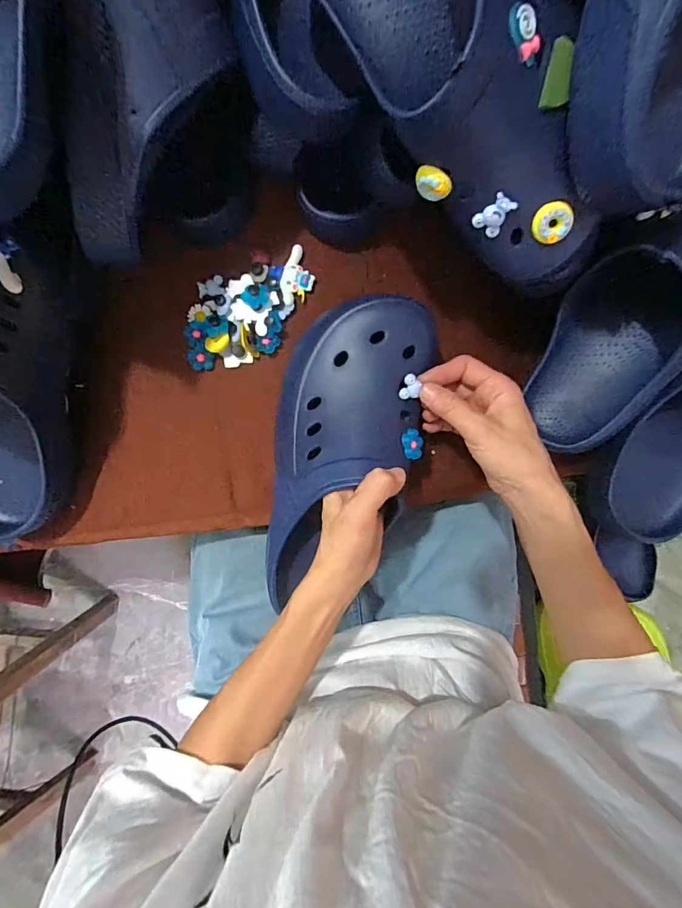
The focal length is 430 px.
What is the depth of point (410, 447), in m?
0.340
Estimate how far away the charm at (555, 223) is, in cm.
28.0
